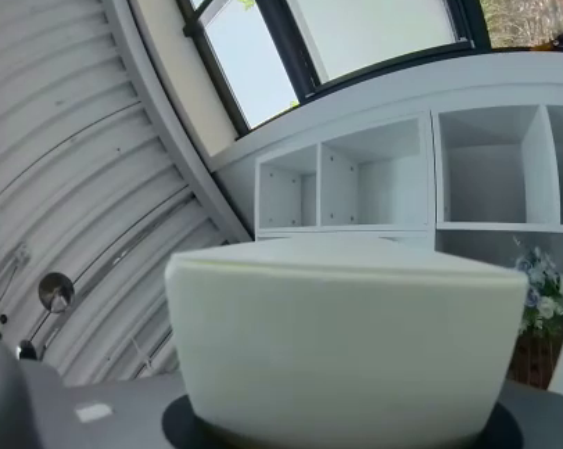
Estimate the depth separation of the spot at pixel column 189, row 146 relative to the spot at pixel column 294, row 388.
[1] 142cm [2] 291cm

[1]

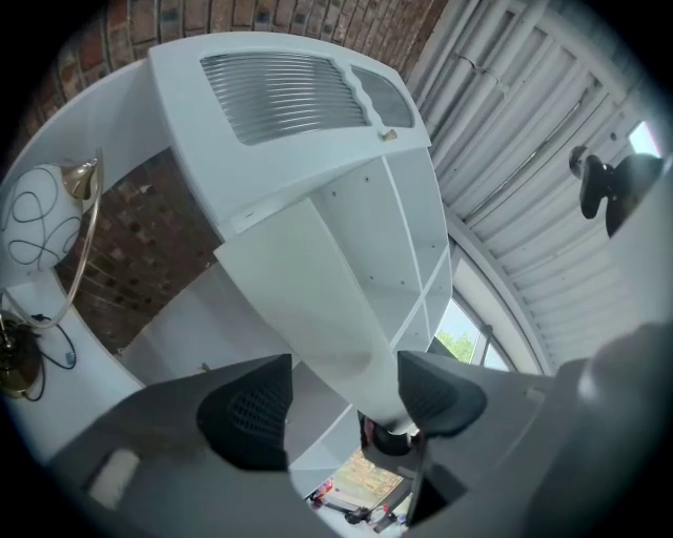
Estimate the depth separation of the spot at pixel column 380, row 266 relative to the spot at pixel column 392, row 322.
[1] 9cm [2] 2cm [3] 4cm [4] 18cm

[1]

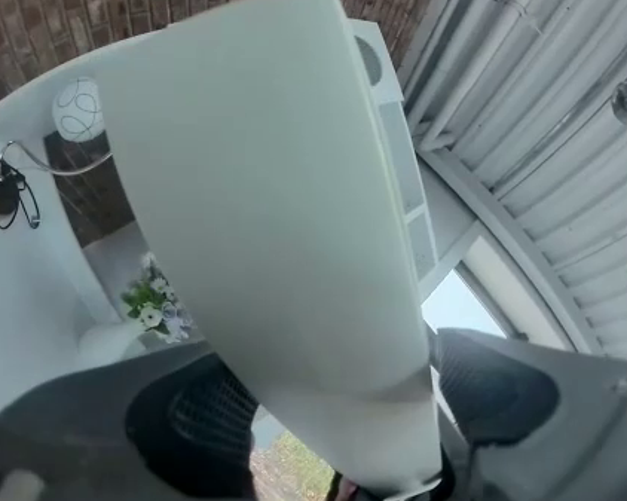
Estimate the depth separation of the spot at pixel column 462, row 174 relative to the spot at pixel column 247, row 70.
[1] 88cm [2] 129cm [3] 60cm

[2]

